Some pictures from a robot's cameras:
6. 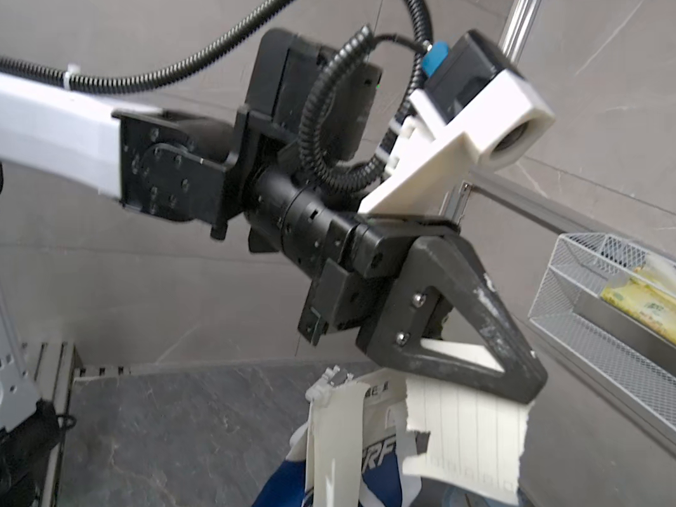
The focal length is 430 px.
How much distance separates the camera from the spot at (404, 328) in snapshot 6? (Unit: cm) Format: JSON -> {"answer_cm": 20.2}
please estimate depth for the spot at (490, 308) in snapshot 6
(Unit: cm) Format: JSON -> {"answer_cm": 18.4}
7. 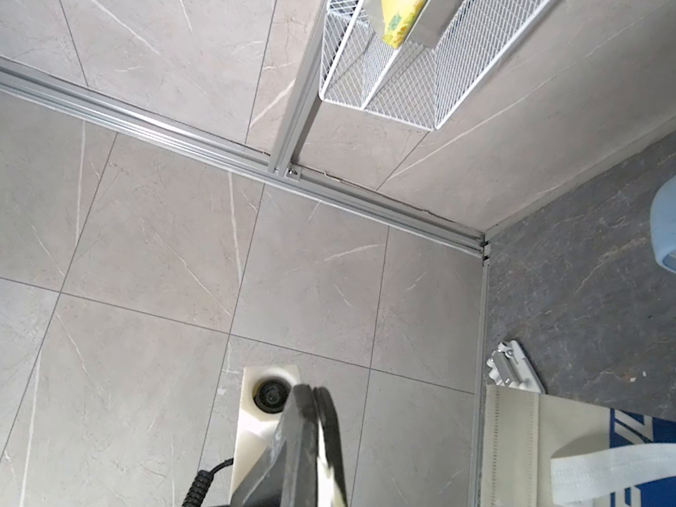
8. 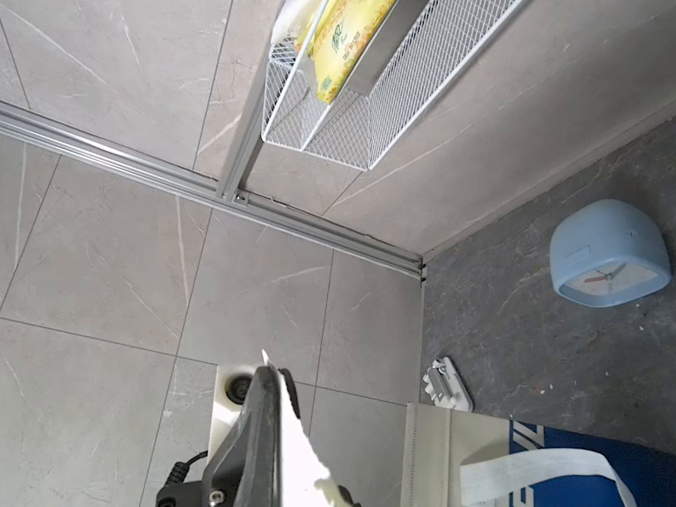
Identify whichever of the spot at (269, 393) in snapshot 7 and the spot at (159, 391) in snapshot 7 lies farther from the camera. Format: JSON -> {"answer": "spot at (159, 391) in snapshot 7"}
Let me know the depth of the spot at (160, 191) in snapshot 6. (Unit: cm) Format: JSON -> {"answer_cm": 25.5}
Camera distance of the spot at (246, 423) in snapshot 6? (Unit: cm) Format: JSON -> {"answer_cm": 68.8}
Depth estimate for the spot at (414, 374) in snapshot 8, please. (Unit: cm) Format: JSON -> {"answer_cm": 86.4}
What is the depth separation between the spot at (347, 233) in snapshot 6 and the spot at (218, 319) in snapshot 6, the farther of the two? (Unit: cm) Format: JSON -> {"answer_cm": 66.6}
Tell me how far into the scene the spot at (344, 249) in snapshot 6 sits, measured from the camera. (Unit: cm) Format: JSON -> {"answer_cm": 19.0}
